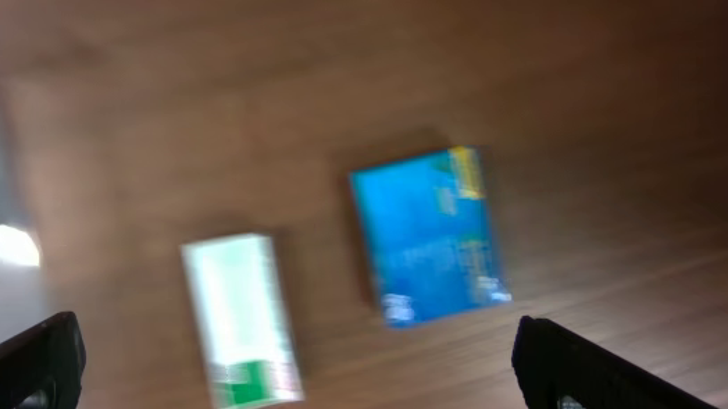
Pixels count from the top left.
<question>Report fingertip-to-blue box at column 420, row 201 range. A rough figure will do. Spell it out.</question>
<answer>twenty-two centimetres</answer>
